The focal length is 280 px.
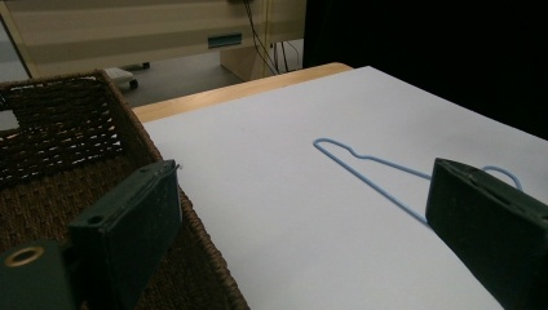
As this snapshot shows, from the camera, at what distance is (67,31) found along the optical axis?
110.9 centimetres

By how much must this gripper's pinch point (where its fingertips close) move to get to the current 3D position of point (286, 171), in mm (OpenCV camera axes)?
(7, 14, 272)

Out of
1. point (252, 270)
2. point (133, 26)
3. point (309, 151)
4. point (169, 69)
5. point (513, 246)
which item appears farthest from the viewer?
point (169, 69)

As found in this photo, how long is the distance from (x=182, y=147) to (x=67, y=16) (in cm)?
109.3

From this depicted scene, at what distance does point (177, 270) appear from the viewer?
25.0 cm

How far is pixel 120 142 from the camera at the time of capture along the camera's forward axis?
36.3 cm

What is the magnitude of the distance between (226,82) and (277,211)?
1.714 m

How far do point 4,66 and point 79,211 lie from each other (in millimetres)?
1144

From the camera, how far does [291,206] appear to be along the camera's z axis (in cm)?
33.7

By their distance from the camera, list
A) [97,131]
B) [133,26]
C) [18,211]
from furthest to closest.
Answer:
[133,26], [97,131], [18,211]

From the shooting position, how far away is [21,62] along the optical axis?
3.459 ft

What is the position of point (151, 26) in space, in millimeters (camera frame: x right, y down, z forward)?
(-560, -589, 1273)

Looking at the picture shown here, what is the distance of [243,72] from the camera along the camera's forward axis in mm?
1931

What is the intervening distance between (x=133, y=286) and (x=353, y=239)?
274 millimetres

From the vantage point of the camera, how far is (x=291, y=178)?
0.374 m

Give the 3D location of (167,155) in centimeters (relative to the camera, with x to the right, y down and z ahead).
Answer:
(-15.0, 0.1, 39.3)

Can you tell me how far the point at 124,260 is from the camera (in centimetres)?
6.3

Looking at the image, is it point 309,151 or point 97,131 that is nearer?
point 97,131

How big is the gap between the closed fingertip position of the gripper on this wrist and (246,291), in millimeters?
184

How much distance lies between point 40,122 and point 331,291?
35.5cm

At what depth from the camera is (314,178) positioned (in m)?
0.377

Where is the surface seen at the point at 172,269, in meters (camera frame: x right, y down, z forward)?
(-0.093, 0.104, 0.255)

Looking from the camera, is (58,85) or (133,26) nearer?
(58,85)

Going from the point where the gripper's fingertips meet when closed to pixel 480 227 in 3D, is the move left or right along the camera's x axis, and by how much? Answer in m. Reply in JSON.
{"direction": "right", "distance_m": 0.043}

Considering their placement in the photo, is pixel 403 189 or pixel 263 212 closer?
pixel 263 212

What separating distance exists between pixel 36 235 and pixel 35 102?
139mm

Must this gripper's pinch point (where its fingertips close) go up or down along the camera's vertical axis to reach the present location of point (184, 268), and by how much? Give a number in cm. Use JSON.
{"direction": "down", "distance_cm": 8.8}
